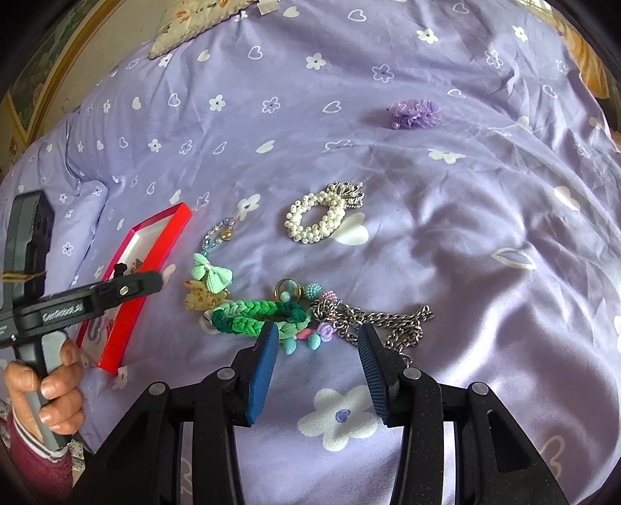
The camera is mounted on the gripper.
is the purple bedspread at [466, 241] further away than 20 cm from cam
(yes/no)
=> No.
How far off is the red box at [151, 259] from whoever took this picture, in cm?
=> 28.1
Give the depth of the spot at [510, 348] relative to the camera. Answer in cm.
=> 10.0
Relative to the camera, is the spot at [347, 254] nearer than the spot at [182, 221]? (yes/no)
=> Yes.
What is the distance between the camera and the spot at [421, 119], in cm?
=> 25.7
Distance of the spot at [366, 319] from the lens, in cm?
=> 15.3
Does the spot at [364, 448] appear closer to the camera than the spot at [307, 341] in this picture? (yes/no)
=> Yes.
